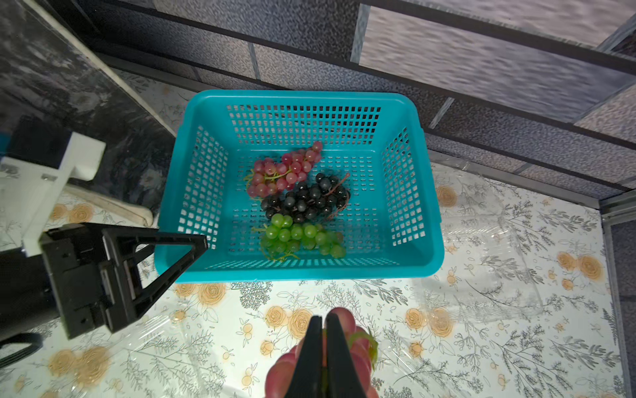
[request] What's the depth to the point at x=275, y=63 in inches? Reply in plain English.
[reply] Its depth is about 16.3 in.
[request] Please report how much more distance separates the camera from the point at x=255, y=41 than from the point at x=292, y=272. Use inches. Reply in plain English.
[reply] The point at x=255, y=41 is farther by 4.9 in.
[request] depth of the point at x=408, y=140
Use inches. Reply in plain English.
[reply] It's roughly 13.5 in from the lens.
[request] Depth check: which is nearer the camera, the point at x=200, y=247 or the point at x=505, y=319? Reply in plain English.
[reply] Going with the point at x=200, y=247.
[request] depth from camera for the point at x=274, y=28
Use inches. Reply in plain English.
[reply] Looks like 14.1 in.
[request] Roughly how far is the point at x=408, y=140 from the point at x=292, y=272 in the actual scene in inches? Reply in plain English.
[reply] They're about 9.8 in apart.
